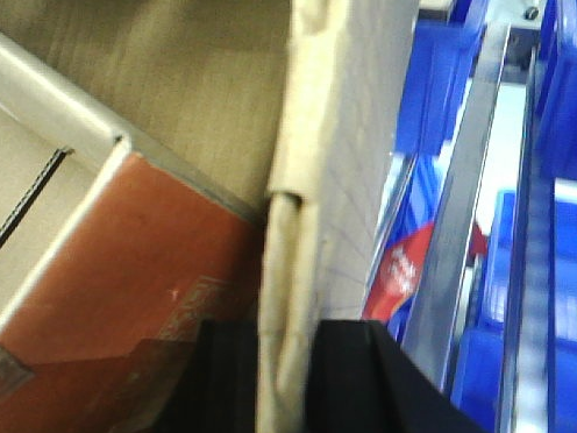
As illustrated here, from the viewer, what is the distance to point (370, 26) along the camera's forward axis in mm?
118

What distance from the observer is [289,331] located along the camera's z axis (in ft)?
0.292

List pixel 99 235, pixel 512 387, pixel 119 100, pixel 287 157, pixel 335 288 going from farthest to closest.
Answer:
pixel 512 387, pixel 119 100, pixel 335 288, pixel 99 235, pixel 287 157

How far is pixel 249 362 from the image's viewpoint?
9.5 cm

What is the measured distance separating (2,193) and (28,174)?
17 millimetres

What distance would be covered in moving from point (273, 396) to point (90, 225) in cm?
4.7

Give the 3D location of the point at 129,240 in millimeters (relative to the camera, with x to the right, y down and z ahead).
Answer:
(-32, 5, 118)

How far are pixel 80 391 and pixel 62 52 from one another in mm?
230

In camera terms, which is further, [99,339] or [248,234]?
[248,234]

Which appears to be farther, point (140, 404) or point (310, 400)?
point (140, 404)

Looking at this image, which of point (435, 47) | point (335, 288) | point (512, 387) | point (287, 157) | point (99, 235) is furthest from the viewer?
point (435, 47)

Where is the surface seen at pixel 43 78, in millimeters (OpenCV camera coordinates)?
(-59, -33, 139)

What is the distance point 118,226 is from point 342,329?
4.8cm

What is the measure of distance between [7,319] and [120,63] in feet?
0.762

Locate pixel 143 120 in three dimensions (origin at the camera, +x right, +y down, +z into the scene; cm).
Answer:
(-7.5, -5.0, 29.8)

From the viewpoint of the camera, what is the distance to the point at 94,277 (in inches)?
4.52

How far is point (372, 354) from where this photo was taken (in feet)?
0.329

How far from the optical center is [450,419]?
8.1 cm

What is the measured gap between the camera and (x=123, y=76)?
306 mm

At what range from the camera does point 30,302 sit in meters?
0.104

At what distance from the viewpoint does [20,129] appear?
1.037ft

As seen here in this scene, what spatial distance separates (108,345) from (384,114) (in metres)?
0.106

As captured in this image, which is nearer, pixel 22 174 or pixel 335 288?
pixel 335 288
